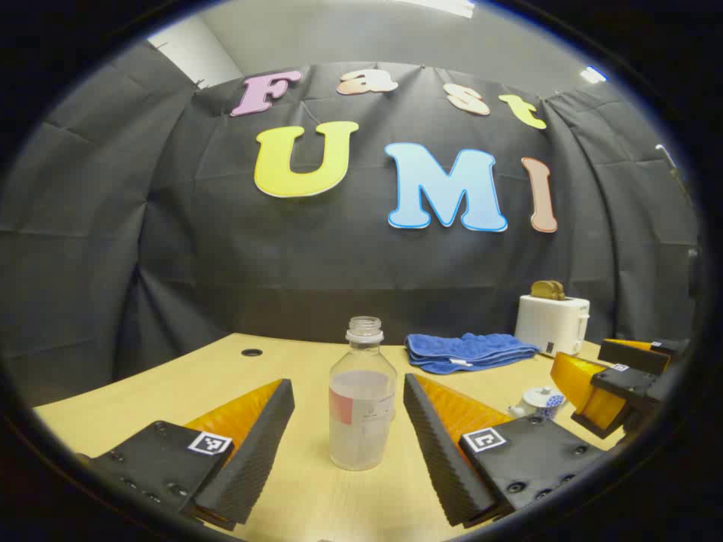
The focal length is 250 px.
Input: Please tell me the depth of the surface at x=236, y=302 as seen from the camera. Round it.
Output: 67cm
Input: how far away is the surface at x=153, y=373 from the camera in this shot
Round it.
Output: 32cm
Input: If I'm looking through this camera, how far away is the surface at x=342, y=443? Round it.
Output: 17cm
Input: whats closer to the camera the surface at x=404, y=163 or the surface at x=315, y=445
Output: The surface at x=315, y=445
